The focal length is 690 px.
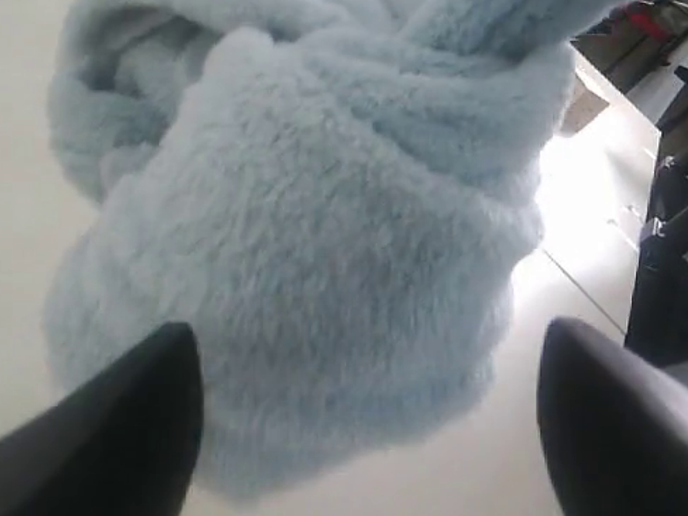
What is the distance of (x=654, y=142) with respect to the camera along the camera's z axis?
5.682ft

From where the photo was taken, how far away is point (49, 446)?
7.8cm

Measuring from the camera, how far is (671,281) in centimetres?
112.1

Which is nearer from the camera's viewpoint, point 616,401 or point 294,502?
point 616,401

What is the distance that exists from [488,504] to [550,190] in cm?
61.0

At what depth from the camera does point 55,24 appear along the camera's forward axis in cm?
52.8

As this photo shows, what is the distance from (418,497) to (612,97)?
160.2cm

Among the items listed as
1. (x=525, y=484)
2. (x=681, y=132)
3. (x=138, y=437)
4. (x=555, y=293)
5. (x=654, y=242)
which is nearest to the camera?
(x=138, y=437)

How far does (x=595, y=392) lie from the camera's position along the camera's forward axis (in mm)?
96

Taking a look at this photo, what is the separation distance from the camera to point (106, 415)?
8.5 centimetres

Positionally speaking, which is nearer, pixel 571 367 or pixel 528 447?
pixel 571 367

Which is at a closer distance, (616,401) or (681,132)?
(616,401)

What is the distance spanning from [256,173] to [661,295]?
1151 millimetres

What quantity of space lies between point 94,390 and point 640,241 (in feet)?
3.75

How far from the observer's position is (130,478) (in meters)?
0.09

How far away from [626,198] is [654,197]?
265 millimetres

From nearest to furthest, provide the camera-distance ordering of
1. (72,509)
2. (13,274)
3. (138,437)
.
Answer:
(72,509), (138,437), (13,274)

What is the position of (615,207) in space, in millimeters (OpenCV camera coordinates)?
(452, -84, 1139)

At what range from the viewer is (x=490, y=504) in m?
0.48

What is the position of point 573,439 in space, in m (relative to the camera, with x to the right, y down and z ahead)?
(0.034, 0.027, 0.105)

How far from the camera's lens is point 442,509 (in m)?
0.45

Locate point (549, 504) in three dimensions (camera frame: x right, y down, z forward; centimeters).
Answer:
(15.3, 18.2, 52.3)

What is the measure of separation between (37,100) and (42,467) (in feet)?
1.46
